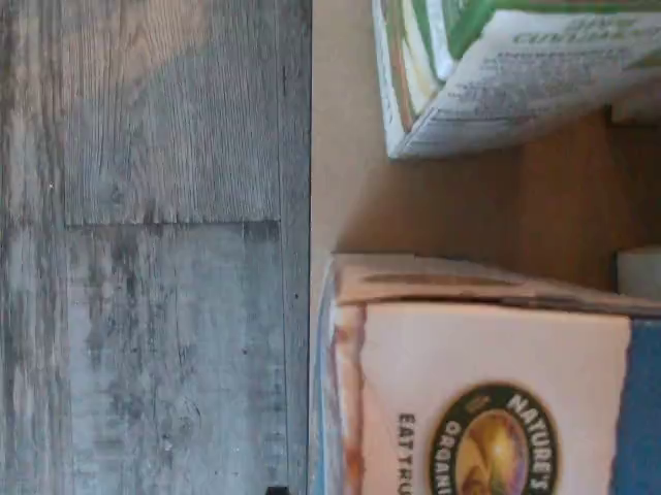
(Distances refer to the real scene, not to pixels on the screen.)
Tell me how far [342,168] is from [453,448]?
21.2cm

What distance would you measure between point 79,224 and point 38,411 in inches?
4.71

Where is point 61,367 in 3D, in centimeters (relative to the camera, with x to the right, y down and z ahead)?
(-17.2, 6.7, 38.8)

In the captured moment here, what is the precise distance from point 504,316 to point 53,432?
0.368 meters

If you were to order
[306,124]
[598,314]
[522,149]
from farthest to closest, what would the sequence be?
1. [306,124]
2. [522,149]
3. [598,314]

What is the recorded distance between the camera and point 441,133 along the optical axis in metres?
0.217

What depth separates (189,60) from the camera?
381 mm

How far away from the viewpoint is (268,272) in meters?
0.383

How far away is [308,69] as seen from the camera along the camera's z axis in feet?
1.244

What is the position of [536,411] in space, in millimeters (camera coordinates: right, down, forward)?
(32, 25, 101)

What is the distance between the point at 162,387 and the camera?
387 millimetres

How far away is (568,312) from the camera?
0.100 meters

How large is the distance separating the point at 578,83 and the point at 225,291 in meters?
0.274

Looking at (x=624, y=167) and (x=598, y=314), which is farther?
(x=624, y=167)

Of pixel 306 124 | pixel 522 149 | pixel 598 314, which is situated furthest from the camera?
pixel 306 124

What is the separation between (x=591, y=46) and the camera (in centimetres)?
11.8

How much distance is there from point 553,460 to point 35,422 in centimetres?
37.1

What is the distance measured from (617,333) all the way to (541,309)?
1.2cm

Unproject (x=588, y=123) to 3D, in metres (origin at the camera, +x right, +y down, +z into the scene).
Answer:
(0.118, -0.064, 0.298)

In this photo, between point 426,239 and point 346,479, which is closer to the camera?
point 346,479

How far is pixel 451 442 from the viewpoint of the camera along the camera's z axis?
102 millimetres

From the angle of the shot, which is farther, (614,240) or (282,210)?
(282,210)

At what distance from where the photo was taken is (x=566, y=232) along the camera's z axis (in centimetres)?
29.9
